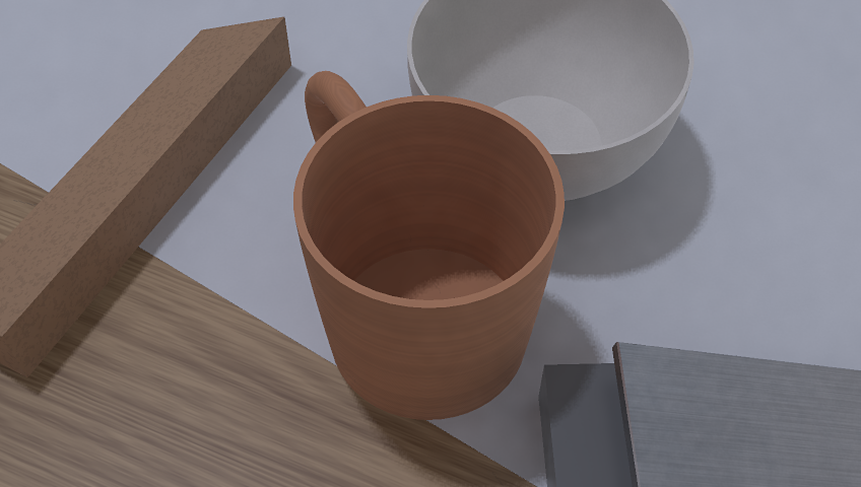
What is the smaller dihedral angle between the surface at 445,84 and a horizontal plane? About 55 deg.
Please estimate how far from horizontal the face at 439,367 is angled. About 86 deg.
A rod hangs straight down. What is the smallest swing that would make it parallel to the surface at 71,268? About 1 deg.
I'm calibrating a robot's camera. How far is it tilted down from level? About 54 deg.
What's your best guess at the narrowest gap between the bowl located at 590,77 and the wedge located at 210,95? About 58 millimetres.
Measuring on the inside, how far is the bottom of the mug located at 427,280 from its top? About 69 millimetres.
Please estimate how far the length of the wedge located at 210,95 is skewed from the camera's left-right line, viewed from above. About 62 deg.
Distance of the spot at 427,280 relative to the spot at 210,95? About 104 millimetres.
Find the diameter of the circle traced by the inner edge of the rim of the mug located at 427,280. About 70 millimetres.
